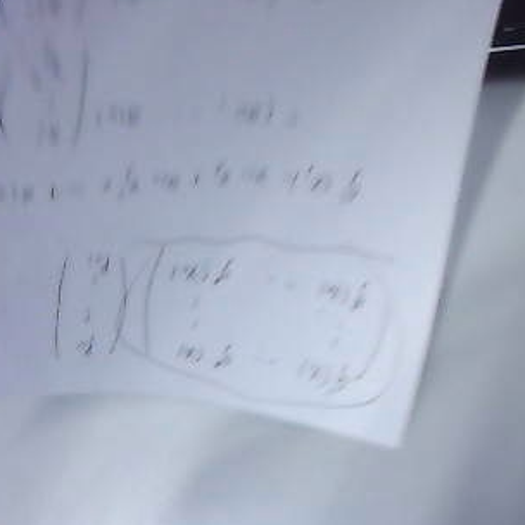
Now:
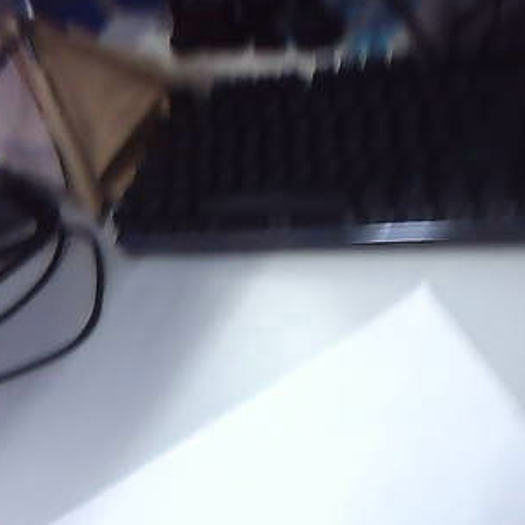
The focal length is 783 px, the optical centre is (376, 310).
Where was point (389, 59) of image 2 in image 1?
out of view
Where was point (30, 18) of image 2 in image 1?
out of view
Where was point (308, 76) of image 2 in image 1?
out of view
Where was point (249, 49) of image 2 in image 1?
out of view
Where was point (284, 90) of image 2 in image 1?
out of view
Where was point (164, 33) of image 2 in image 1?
out of view
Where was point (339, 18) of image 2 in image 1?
out of view
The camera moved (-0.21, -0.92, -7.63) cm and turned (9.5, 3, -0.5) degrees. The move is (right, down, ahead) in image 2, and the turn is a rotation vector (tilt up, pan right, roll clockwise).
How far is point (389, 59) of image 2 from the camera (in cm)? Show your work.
Same point in image 1: out of view, so can't triangulate
Estimated depth ≈ 50.1 cm
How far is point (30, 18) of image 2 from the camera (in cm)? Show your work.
Same point in image 1: out of view, so can't triangulate
Estimated depth ≈ 48.7 cm
